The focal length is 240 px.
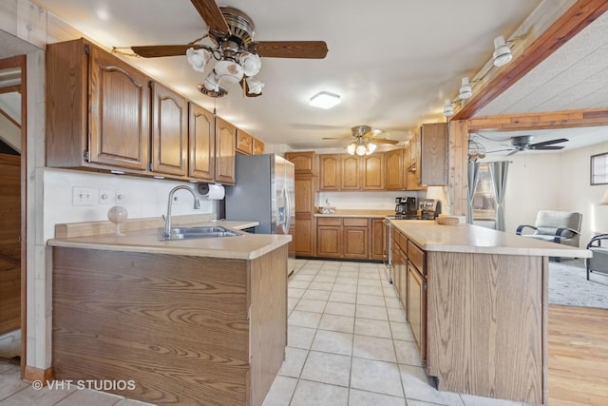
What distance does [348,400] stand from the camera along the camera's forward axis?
1.35 m

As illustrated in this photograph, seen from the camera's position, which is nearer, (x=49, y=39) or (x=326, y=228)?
(x=49, y=39)

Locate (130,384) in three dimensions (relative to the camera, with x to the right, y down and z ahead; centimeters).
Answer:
(-98, 102, 136)

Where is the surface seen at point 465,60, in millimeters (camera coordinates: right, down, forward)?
(1292, -1136, 1929)

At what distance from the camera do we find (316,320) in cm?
226

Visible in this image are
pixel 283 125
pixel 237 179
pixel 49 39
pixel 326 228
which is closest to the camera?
pixel 49 39

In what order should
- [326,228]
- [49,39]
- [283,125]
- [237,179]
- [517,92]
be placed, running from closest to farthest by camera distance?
[49,39] < [517,92] < [237,179] < [283,125] < [326,228]

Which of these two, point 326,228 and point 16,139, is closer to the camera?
point 16,139

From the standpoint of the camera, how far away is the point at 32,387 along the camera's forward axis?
1.44 meters

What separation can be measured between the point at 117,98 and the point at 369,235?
12.8 ft

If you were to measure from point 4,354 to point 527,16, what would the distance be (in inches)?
179

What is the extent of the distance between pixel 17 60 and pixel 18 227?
5.50ft

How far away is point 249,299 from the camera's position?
45.7 inches

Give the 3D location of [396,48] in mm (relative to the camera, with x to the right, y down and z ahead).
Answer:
(688, -1150, 1797)

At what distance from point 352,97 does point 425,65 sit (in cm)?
79

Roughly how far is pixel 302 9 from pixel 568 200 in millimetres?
6634

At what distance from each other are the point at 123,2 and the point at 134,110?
0.60m

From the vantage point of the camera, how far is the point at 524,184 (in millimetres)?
5449

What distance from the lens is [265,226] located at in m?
3.00

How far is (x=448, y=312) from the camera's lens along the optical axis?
4.66ft

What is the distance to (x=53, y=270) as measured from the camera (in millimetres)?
1486

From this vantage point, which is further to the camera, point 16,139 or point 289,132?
point 289,132

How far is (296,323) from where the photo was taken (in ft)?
7.25
